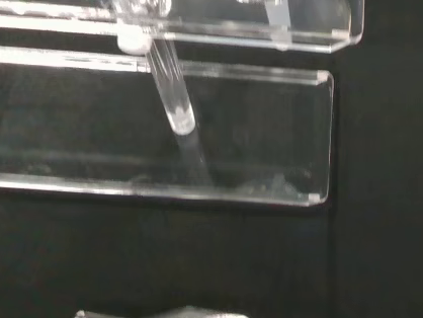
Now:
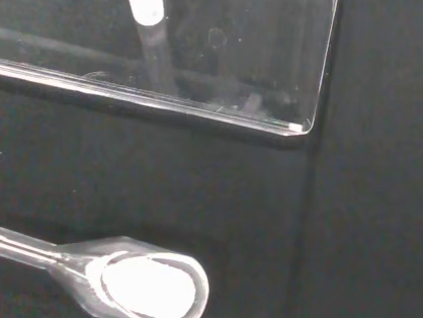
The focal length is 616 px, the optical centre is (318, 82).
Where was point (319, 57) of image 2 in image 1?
[324, 136]
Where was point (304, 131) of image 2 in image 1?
[321, 199]
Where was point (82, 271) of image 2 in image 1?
out of view
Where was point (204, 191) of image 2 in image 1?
[246, 261]
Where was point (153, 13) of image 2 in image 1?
[187, 123]
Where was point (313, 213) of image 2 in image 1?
[337, 267]
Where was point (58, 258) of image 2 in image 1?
out of view
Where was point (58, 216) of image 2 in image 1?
[132, 298]
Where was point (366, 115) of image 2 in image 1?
[370, 179]
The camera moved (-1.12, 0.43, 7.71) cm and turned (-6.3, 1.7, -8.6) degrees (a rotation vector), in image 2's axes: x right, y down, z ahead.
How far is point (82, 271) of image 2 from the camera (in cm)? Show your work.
Match in image 1: out of view, so can't triangulate
Depth by eye ≈ 27.5 cm
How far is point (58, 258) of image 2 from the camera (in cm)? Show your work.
Match in image 1: out of view, so can't triangulate
Depth by eye ≈ 27.7 cm
